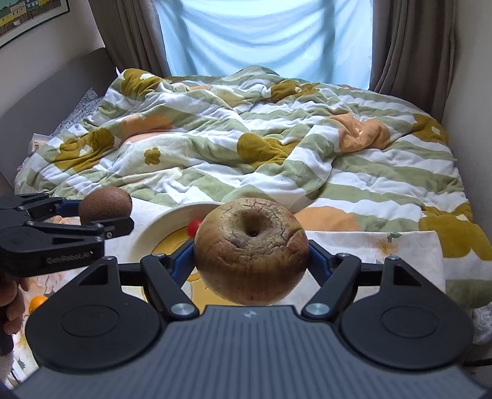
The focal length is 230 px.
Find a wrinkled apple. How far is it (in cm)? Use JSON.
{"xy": [251, 251], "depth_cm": 10.4}
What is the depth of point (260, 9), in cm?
100.3
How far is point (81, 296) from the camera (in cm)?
5.2
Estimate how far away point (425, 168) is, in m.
0.56
